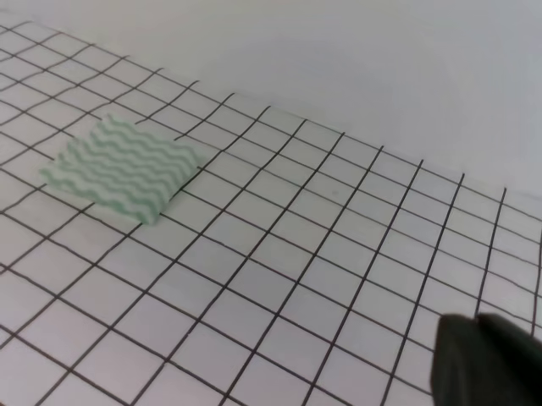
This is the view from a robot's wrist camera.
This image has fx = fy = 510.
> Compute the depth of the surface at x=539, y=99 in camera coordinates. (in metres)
0.511 metres
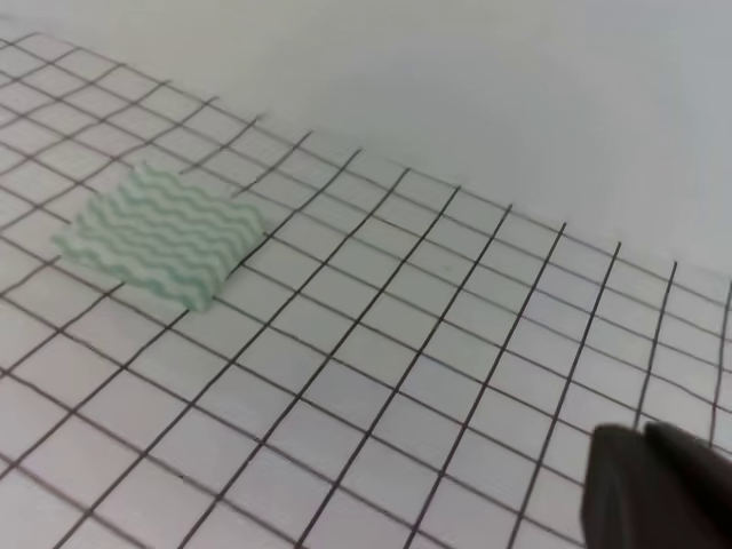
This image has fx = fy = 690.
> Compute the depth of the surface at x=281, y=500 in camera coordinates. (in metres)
0.365 metres
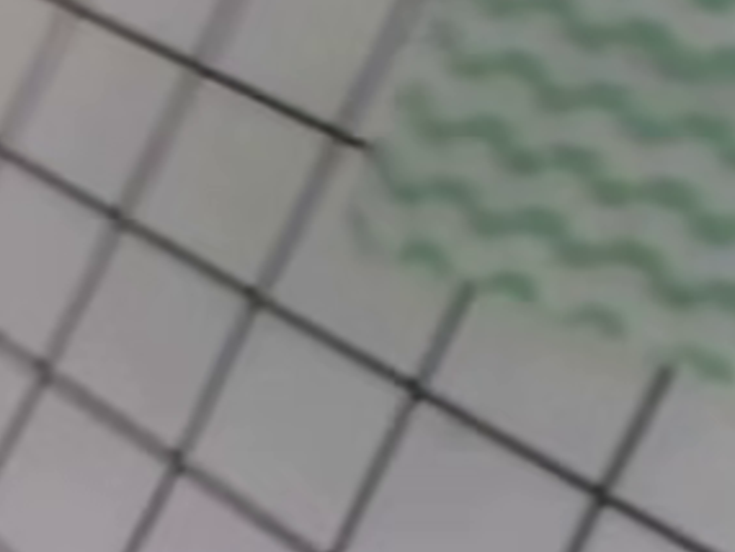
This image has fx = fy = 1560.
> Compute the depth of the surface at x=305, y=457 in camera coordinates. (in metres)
0.341 metres
